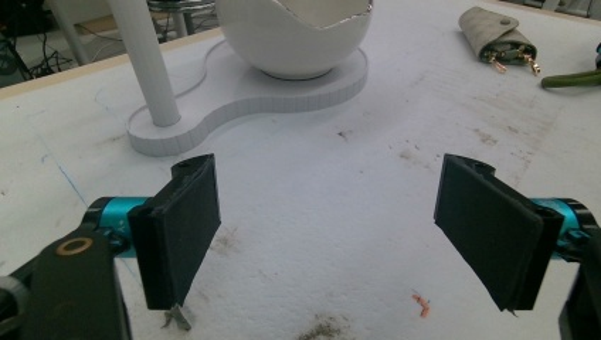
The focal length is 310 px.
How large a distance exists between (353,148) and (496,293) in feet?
0.543

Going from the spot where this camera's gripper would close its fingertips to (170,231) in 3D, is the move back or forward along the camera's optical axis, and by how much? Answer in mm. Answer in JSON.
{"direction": "back", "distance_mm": 43}

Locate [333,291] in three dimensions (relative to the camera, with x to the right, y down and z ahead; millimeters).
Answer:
(16, 60, 152)

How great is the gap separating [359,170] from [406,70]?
181 millimetres

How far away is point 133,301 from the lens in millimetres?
143

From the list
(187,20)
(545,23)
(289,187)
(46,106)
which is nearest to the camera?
(289,187)

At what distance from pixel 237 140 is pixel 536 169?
22.1 cm

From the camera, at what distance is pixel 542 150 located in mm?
238

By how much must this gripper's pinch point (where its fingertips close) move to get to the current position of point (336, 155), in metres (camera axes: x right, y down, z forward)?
(0.017, -0.019, 0.114)

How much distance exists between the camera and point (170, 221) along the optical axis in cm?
7.1

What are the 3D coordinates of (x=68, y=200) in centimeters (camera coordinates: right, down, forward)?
(-14.5, 1.9, 19.0)

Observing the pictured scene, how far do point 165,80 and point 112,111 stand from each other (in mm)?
88

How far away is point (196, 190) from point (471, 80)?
33.4 centimetres

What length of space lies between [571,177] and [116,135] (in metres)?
0.338

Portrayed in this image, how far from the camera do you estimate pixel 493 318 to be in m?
0.144

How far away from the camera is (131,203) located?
0.079 metres

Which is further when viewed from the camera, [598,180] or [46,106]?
[46,106]

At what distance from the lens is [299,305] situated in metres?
0.146

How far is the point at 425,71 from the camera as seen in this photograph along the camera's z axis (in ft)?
1.100

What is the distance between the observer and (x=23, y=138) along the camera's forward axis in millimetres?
236

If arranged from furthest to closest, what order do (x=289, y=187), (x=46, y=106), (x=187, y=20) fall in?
(x=187, y=20), (x=46, y=106), (x=289, y=187)

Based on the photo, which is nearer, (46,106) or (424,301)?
(424,301)

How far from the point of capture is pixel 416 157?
0.228 metres

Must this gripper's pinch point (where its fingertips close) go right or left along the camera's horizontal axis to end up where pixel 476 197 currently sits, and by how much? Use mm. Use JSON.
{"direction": "right", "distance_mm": 39}

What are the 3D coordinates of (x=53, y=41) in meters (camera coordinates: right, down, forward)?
(-1.477, -0.767, 1.822)

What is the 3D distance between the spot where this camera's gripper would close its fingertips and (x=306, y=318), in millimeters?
68

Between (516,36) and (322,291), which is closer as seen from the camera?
(322,291)
